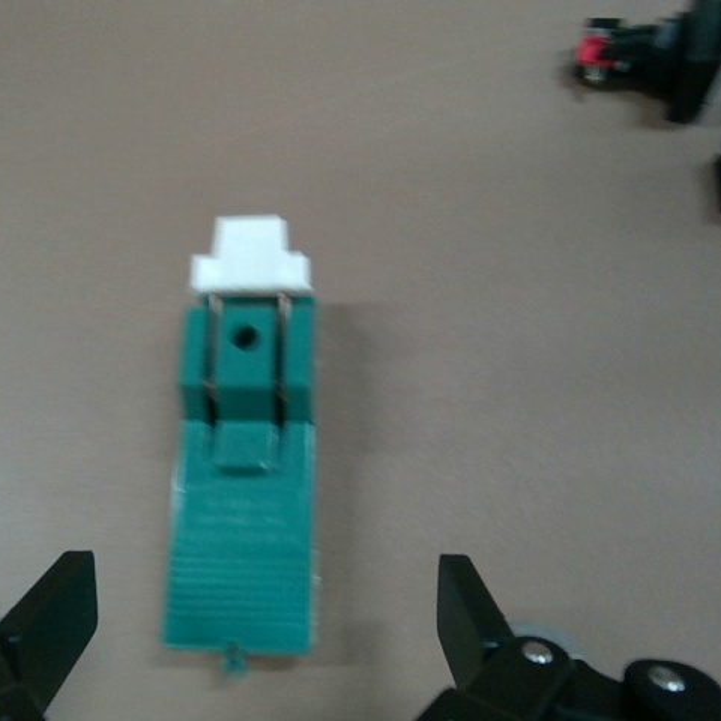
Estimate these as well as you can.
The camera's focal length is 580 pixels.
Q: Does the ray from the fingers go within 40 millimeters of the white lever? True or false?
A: False.
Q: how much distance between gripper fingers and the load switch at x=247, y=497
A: 27 millimeters.
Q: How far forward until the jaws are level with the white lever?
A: 36 millimeters.
